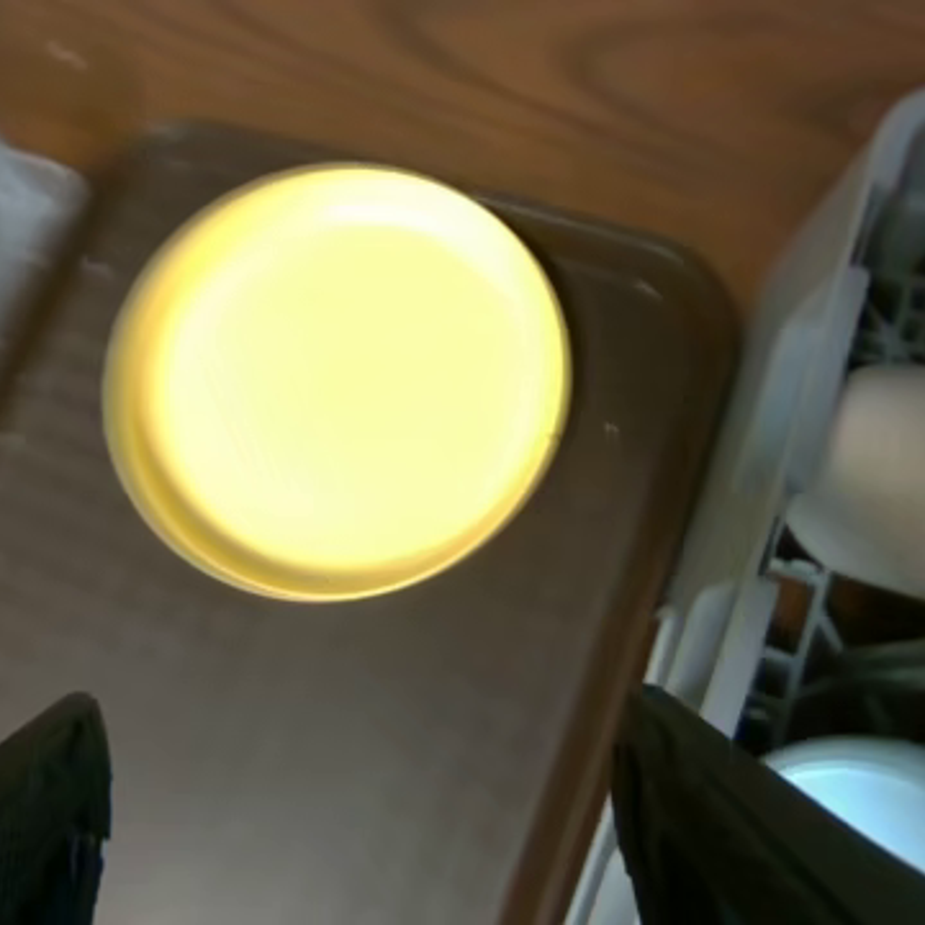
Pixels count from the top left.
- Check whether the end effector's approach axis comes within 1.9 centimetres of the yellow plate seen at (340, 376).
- No
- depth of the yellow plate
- 35 centimetres
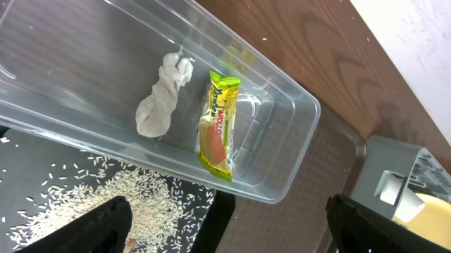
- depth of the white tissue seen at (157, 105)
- 25 centimetres
